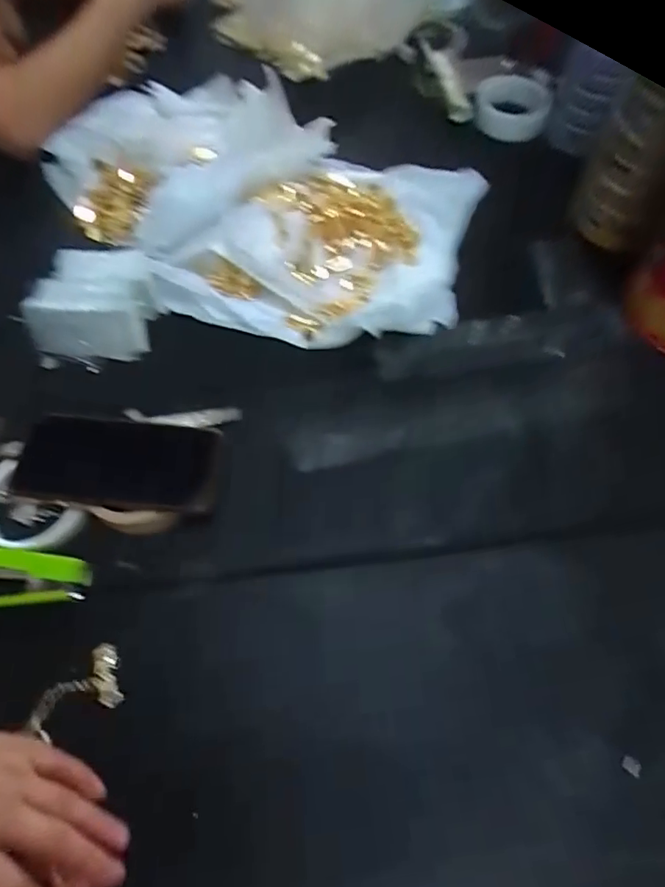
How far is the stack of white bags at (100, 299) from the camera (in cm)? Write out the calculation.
Edge pixels: (20, 307), (162, 307)
Real span: about 14.1 cm
Span in pixels = 162 - 20 = 142 px
Focal length: about 550 px
Depth = focal length * real span / span in pixels = 550 * 14.1 / 142 = 54.6 cm
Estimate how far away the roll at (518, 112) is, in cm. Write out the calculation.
Edge pixels: (474, 108), (551, 108)
Real span: about 9.9 cm
Span in pixels = 551 - 474 = 77 px
Depth = focal length * real span / span in pixels = 550 * 9.9 / 77 = 70.7 cm
